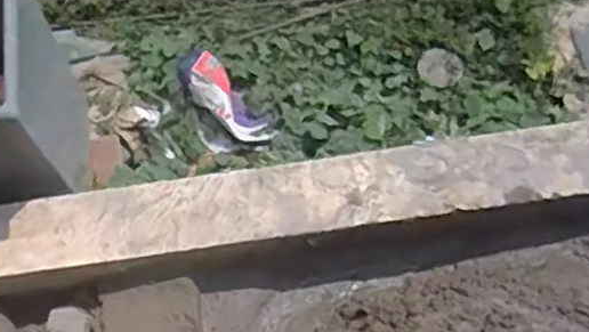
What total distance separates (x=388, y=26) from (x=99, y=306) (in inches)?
41.36

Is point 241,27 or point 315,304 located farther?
point 241,27

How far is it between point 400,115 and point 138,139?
650 millimetres

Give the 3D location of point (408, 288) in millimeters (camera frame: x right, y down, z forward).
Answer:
(233, 254, 1486)

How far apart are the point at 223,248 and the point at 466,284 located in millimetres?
495

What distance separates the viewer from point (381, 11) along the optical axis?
1971mm

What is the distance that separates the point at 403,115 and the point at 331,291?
1.748ft

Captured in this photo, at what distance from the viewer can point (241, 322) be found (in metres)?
1.45

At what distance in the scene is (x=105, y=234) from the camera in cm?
137.9

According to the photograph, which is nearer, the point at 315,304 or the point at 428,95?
the point at 315,304

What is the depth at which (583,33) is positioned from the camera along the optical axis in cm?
192.3

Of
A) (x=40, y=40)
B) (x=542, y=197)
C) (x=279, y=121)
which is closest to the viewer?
(x=542, y=197)

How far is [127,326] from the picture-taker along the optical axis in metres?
1.41

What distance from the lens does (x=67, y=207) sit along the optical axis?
1.41m

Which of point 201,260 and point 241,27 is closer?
point 201,260

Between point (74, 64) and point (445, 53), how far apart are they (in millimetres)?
965

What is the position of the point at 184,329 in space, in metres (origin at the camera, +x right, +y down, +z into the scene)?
(-0.217, 0.322, 1.373)

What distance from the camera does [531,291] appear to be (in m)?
1.43

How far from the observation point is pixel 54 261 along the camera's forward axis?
4.480 ft

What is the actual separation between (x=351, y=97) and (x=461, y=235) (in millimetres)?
505

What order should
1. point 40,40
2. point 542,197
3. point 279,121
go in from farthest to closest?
1. point 279,121
2. point 40,40
3. point 542,197

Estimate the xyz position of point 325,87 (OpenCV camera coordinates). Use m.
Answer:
(0.077, -0.198, 1.865)

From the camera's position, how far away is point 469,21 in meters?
1.95
